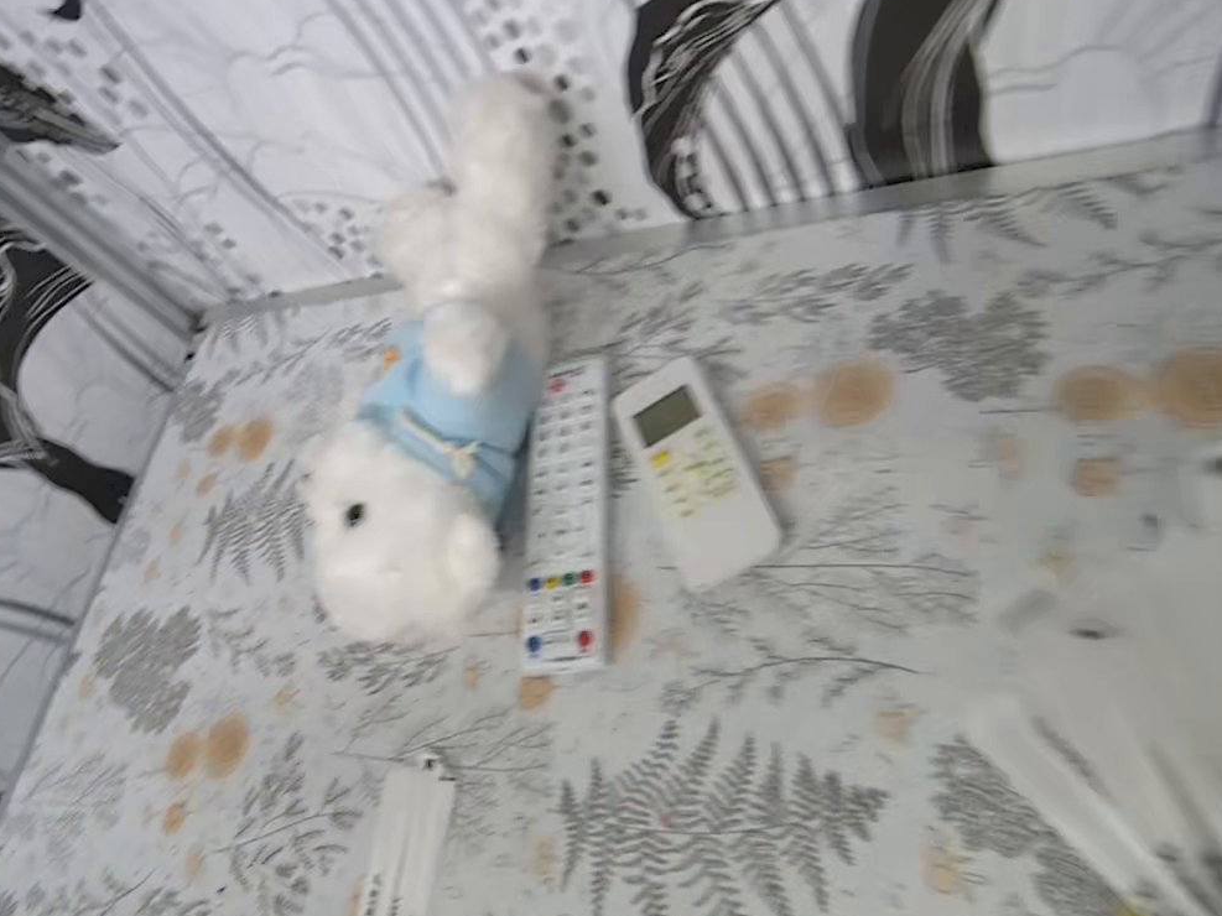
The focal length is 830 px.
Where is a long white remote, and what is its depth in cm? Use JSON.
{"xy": [562, 619], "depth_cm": 44.9}
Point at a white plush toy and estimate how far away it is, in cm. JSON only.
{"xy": [406, 485], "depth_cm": 44.4}
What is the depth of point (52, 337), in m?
0.750
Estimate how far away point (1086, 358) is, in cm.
38.8
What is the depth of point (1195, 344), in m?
0.368
